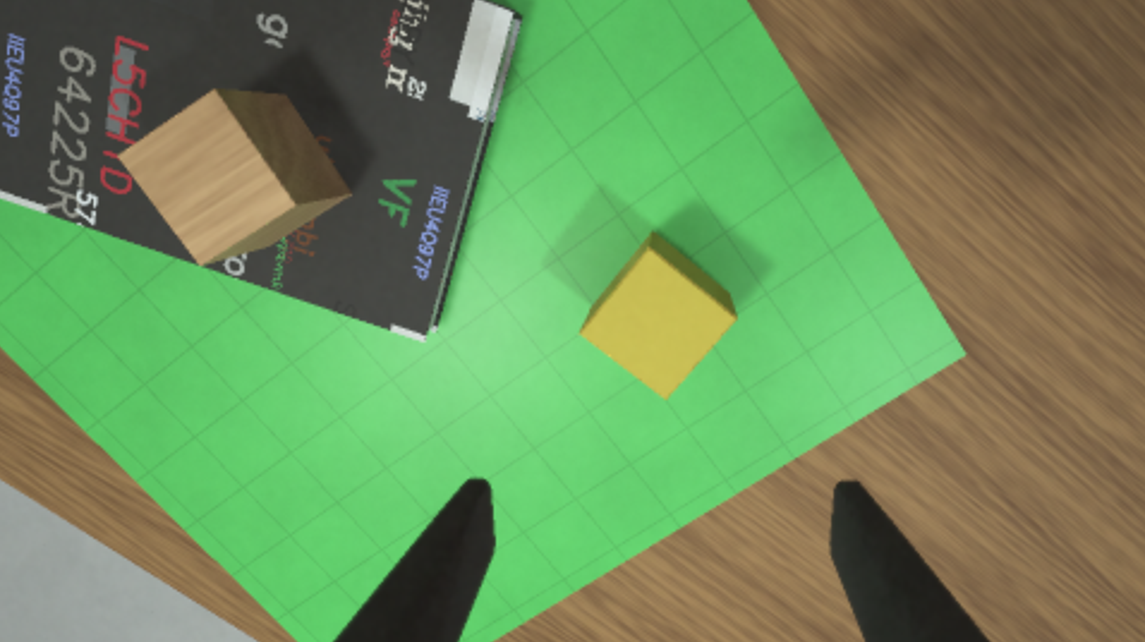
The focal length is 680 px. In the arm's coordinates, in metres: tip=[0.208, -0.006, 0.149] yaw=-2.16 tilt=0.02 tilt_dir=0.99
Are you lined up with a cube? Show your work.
Cube: pixel (659, 317)
Where the gripper would land: (668, 322)
Gap right in the image ~ -0.002 m
Gap up in the image ~ 0.002 m
Image right, in the arm's axes = (cos(yaw), sin(yaw)) = (cos(-2.16), sin(-2.16)) = (-0.556, -0.831)
Image up, in the arm's axes = (-sin(yaw), cos(yaw)) = (0.831, -0.556)
Move = gap right * image right + gap up * image up = -0.002 * (-0.556, -0.831) + 0.002 * (0.831, -0.556) = (0.003, 0.001) m
New position = tip + move = (0.208, -0.006) + (0.003, 0.001) = (0.211, -0.005) m
Distance to move = sqrt(0.003**2 + 0.001**2) = 0.003 m
Lined up (within 0.02 m)? 0.003 < 0.02, so yes
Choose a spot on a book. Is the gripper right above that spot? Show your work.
Book: pixel (188, 13)
Where the gripper would land: (668, 322)
Gap right in the image ~ -0.182 m
Gap up in the image ~ 0.112 m
Image right, in the arm's axes = (cos(yaw), sin(yaw)) = (cos(-2.16), sin(-2.16)) = (-0.556, -0.831)
Image up, in the arm's axes = (-sin(yaw), cos(yaw)) = (0.831, -0.556)
Move = gap right * image right + gap up * image up = -0.182 * (-0.556, -0.831) + 0.112 * (0.831, -0.556) = (0.194, 0.089) m
New position = tip + move = (0.208, -0.006) + (0.194, 0.089) = (0.402, 0.083) m
Distance to move = sqrt(0.194**2 + 0.089**2) = 0.213 m
Lined up (within 0.02 m)? 0.213 >= 0.02, so no
